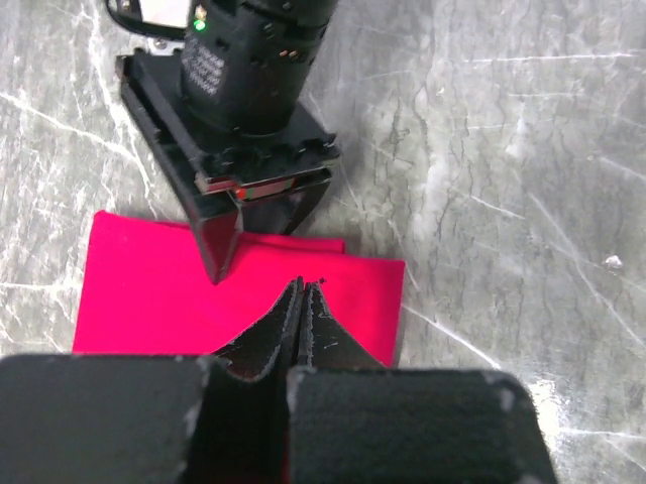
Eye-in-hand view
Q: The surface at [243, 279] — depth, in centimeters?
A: It's 24.6 cm away.
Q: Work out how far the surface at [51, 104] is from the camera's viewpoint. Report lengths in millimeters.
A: 349 mm from the camera.
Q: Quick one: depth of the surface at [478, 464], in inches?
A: Depth: 1.2 in.
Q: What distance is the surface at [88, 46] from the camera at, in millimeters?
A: It's 344 mm away.
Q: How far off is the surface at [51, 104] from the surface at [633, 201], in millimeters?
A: I'd say 442 mm.
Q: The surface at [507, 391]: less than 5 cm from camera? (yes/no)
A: yes
